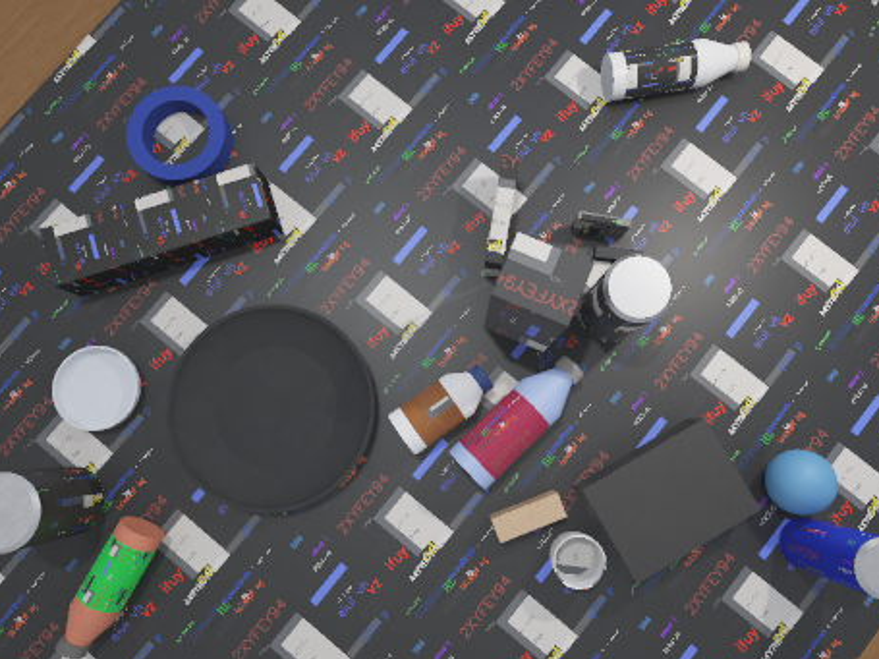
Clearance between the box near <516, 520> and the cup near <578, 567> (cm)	1.8
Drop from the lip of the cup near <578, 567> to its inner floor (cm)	4.1
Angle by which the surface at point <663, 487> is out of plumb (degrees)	90
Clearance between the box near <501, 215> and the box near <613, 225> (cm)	7.2
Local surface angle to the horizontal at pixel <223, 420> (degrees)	2
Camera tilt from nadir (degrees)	10
